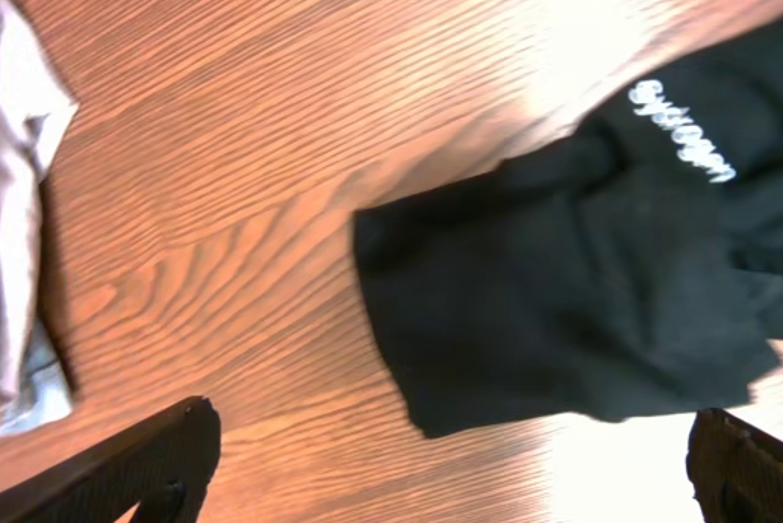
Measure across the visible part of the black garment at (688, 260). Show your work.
Actual span ≈ 18.3 cm
Edges: (635, 83), (731, 403)
Span in pixels = √((731 − 635)² + (403 − 83)²) = 334 px
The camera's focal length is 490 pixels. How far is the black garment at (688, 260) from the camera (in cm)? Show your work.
Distance from the camera = focal length × actual span / span in pixels = 490 × 18.3 / 334 = 26.8 cm
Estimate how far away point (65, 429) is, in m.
0.347
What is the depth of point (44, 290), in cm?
32.5
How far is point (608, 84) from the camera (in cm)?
26.1
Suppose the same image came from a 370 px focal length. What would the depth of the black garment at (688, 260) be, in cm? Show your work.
Distance from the camera = focal length × actual span / span in pixels = 370 × 18.3 / 334 = 20.3 cm
